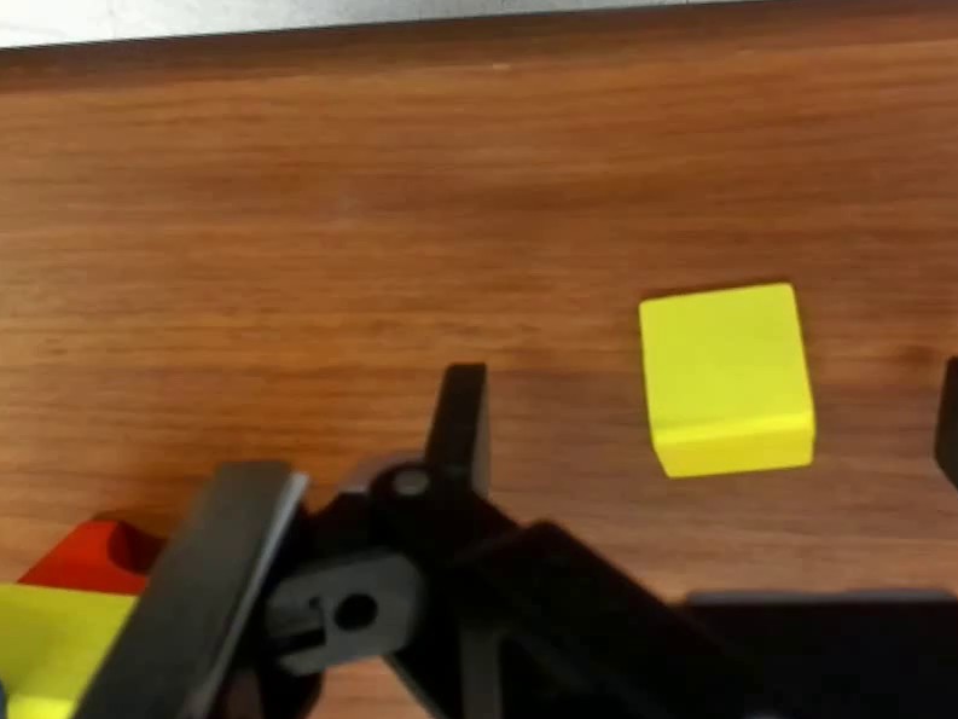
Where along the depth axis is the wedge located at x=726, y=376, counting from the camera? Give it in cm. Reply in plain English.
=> The camera is separated from the wedge located at x=726, y=376 by 16.9 centimetres.
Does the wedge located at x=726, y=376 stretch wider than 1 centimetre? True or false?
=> True
